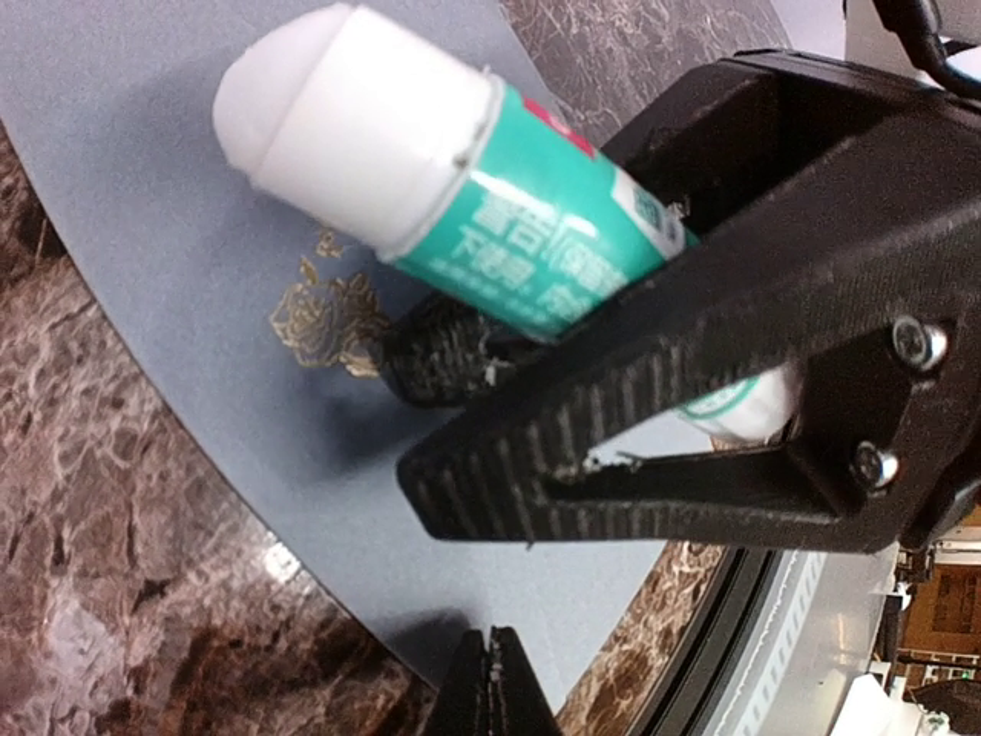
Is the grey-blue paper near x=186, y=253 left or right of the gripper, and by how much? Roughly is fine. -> Left 0.04m
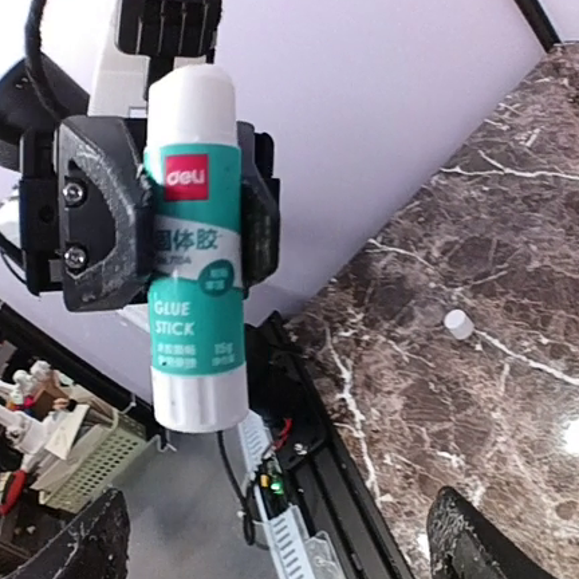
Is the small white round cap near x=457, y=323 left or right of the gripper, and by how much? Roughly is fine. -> Right 0.18m
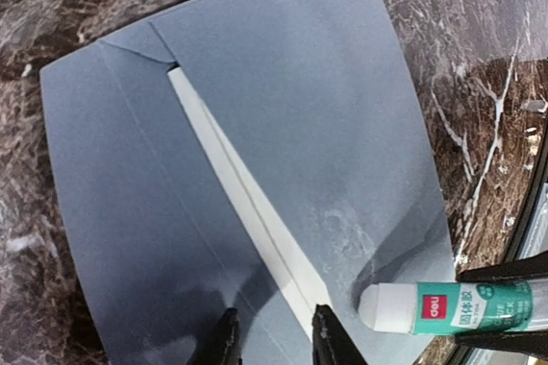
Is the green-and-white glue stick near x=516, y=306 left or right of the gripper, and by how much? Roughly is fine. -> Right 0.09m
